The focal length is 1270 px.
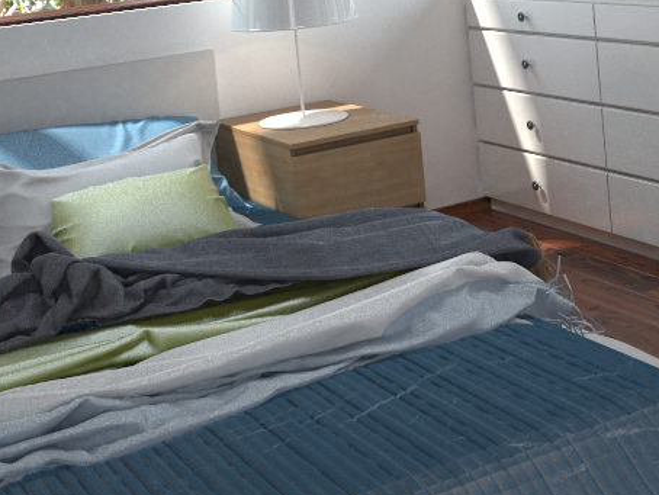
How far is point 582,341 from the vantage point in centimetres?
257

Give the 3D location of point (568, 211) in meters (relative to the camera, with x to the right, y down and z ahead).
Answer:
(0.80, -0.12, 4.28)

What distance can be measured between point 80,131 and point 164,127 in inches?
10.0

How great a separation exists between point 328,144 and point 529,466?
1.77m

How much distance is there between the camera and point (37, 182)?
3.40 m

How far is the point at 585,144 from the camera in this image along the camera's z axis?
4104 millimetres

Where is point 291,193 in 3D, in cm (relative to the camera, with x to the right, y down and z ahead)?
(-11, -16, 373)

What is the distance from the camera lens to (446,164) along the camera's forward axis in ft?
15.3

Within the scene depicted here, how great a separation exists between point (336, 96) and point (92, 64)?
34.1 inches

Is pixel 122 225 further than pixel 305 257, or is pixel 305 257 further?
pixel 122 225

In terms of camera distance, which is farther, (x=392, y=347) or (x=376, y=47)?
(x=376, y=47)

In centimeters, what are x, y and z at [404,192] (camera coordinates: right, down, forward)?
(22, -16, 386)

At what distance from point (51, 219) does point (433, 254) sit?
3.48 ft

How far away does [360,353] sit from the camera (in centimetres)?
256

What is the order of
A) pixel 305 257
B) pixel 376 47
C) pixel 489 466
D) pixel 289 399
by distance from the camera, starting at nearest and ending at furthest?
pixel 489 466
pixel 289 399
pixel 305 257
pixel 376 47

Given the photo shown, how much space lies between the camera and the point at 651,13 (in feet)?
12.0

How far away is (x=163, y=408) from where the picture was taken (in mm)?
2397

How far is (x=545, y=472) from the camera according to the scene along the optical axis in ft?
6.96

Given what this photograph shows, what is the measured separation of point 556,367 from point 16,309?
3.67ft

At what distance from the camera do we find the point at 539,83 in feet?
14.0

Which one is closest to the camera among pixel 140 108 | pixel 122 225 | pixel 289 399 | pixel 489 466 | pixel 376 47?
pixel 489 466

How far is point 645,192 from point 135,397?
2001 mm

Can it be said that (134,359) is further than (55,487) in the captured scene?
Yes
